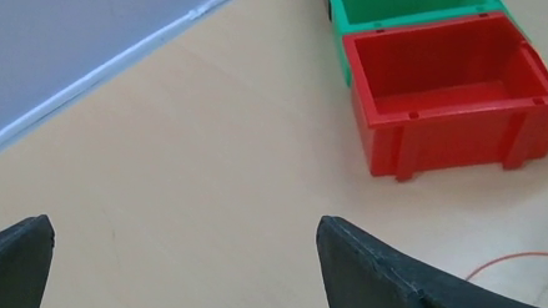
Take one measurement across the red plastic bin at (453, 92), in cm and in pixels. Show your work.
Actual size ≈ 12.8 cm
Edge pixels: (457, 19), (479, 162)
Size in pixels = √((479 − 457)² + (162 − 19)²) = 145 px
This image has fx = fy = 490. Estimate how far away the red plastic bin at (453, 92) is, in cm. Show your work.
Distance = focal length × actual size ÷ size in pixels = 490 × 12.8 ÷ 145 = 43.3 cm
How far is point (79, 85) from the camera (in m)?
0.617
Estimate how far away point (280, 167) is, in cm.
46.6
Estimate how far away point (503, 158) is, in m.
0.410
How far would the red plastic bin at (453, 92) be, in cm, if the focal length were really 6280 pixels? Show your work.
Distance = focal length × actual size ÷ size in pixels = 6280 × 12.8 ÷ 145 = 554.4 cm
